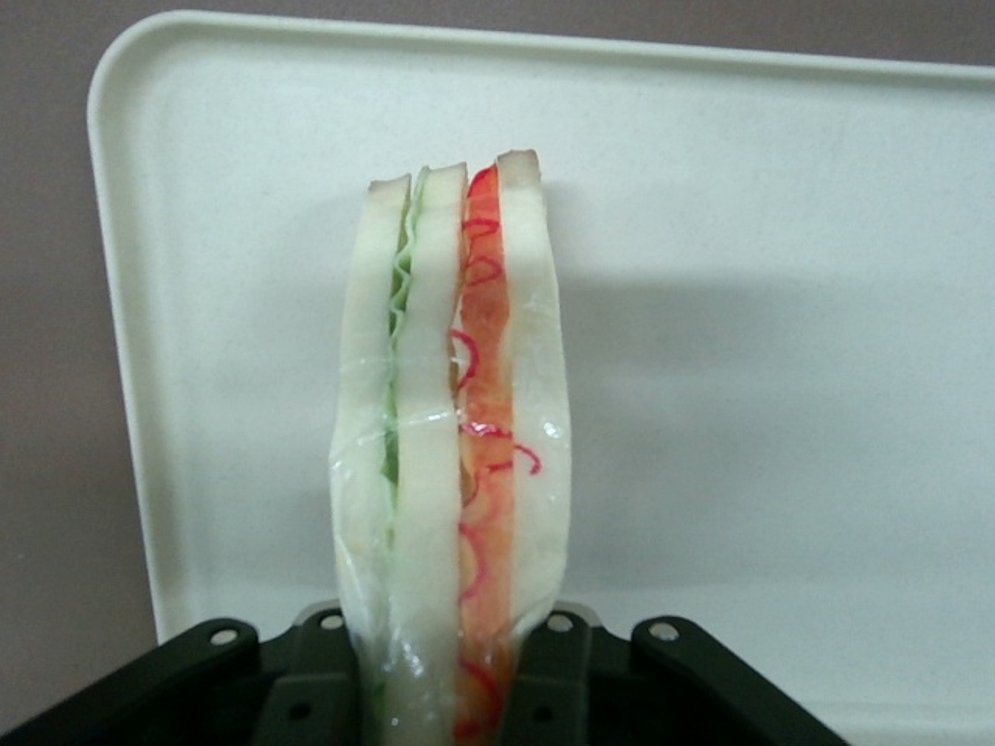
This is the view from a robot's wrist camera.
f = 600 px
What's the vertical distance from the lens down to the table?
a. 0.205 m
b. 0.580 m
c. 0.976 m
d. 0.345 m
a
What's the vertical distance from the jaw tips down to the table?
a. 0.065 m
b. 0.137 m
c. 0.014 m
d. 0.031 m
a
